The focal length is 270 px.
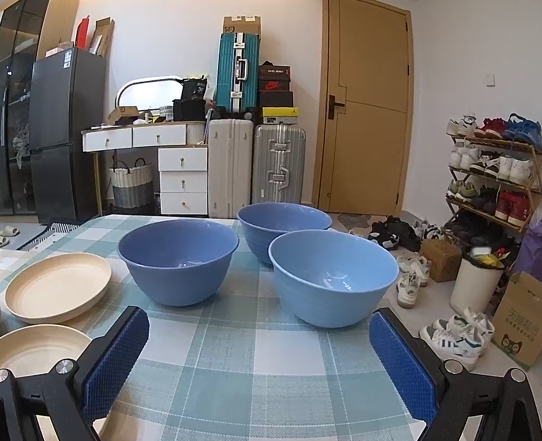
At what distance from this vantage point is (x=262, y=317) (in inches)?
13.92

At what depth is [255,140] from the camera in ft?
6.560

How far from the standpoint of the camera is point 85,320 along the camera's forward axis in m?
0.290

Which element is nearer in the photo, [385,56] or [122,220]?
[122,220]

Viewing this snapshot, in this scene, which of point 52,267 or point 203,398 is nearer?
point 203,398

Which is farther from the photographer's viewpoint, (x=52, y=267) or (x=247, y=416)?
(x=52, y=267)

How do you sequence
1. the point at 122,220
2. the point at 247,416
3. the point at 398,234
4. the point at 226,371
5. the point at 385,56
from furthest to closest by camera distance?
the point at 385,56 > the point at 398,234 > the point at 122,220 > the point at 226,371 > the point at 247,416

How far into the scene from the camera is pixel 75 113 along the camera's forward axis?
176.0 cm

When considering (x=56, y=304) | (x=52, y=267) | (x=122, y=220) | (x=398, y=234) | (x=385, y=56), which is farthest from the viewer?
(x=385, y=56)

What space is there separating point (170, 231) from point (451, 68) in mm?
2790

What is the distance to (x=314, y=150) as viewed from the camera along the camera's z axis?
2.672 meters

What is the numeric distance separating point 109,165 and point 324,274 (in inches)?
96.08

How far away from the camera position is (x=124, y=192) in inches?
79.84

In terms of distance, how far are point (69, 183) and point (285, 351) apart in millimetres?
2440

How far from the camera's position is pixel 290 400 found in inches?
8.88

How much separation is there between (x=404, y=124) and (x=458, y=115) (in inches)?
33.02

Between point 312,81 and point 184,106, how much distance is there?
1.314 m

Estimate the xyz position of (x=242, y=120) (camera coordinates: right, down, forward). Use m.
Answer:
(-0.208, -0.754, 1.925)

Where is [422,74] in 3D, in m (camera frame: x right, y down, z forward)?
(1.702, -1.647, 2.317)

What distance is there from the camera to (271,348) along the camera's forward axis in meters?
0.296

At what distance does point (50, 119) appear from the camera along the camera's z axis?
1654mm

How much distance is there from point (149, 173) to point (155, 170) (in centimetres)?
9.3

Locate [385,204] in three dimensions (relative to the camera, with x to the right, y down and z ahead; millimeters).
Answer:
(1353, -202, 2968)
